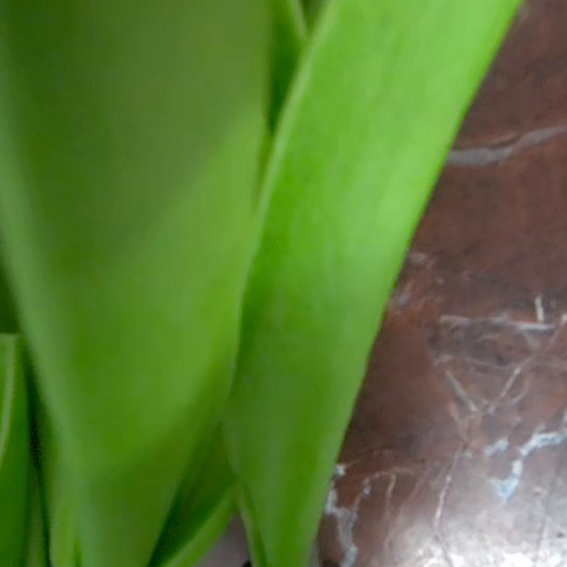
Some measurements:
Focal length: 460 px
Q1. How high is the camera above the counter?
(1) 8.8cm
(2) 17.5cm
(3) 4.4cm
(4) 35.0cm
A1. 1

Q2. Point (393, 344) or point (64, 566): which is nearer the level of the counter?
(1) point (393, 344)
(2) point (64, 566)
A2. 1

